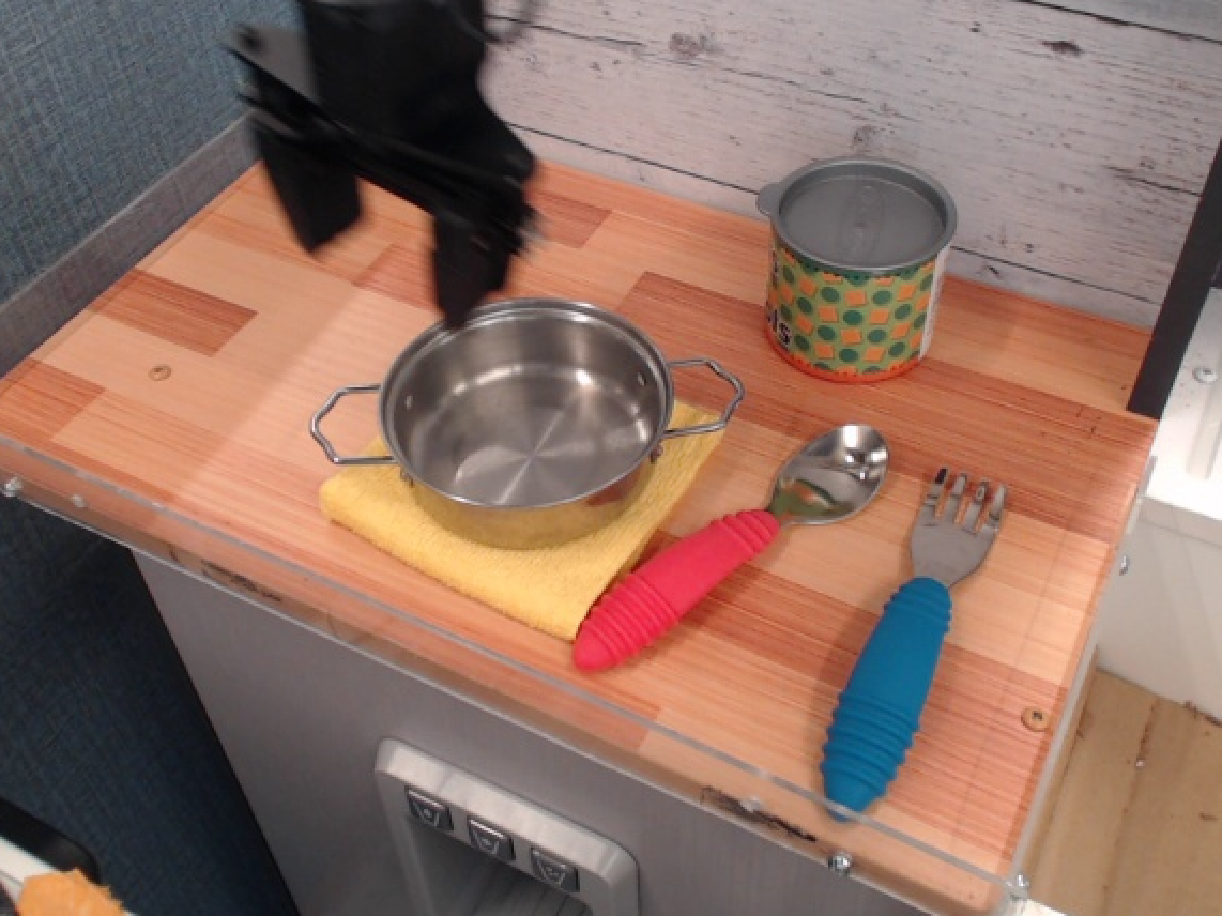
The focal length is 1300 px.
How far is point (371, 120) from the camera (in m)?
0.351
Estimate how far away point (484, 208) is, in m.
0.358
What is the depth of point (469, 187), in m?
0.357
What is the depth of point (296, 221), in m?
0.404
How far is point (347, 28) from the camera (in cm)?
33.0
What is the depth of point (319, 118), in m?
0.384
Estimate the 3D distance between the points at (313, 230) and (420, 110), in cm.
7.2
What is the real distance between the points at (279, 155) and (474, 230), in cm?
6.9
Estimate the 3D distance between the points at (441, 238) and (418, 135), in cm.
2.9
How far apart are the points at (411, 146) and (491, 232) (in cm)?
3.3
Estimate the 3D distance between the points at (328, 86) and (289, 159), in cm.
4.1
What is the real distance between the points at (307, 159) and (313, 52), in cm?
5.3
